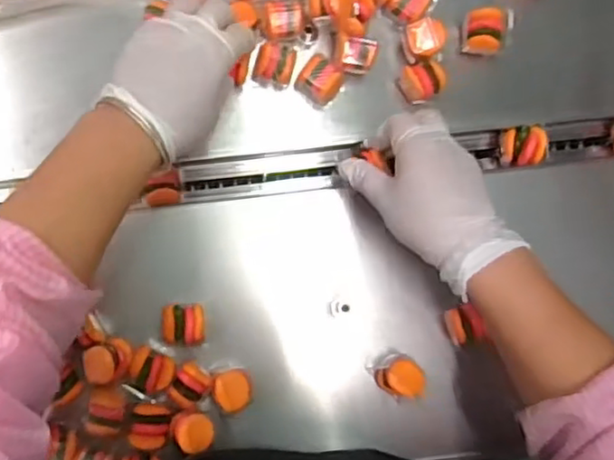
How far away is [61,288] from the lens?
0.34 meters

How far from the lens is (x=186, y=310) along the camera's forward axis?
489 mm

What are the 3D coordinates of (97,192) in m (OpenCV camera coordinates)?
(-0.128, -0.022, 0.373)

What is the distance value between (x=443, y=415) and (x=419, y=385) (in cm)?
7.1

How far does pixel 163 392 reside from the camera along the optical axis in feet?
1.59

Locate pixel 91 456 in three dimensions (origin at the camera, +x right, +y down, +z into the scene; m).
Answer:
(-0.168, 0.174, 0.477)

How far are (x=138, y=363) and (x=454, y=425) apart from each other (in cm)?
26.6

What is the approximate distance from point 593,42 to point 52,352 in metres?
0.81

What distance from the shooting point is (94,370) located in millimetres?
473

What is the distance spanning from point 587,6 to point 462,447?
2.069 feet

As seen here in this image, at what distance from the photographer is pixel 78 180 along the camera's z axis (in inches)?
14.43

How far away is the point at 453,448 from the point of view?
21.86 inches

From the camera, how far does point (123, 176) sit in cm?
38.8

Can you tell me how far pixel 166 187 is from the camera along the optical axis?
0.52m

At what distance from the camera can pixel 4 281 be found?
0.32 metres

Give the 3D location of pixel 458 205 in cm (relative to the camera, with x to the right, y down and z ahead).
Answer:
(9.7, -1.6, 44.8)
